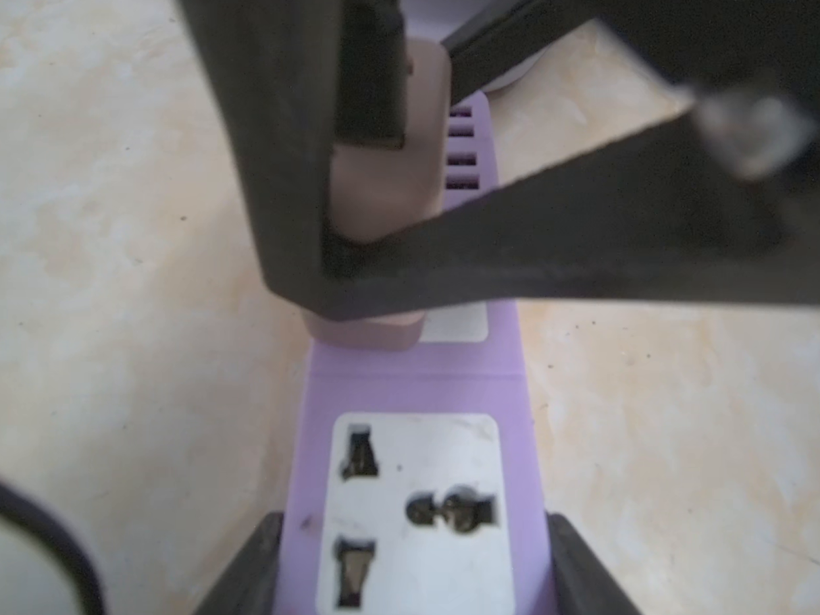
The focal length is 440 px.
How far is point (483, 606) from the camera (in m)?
0.070
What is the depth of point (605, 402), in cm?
12.1
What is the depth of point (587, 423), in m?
0.117
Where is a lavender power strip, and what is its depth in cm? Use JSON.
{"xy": [435, 378], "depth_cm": 9.0}
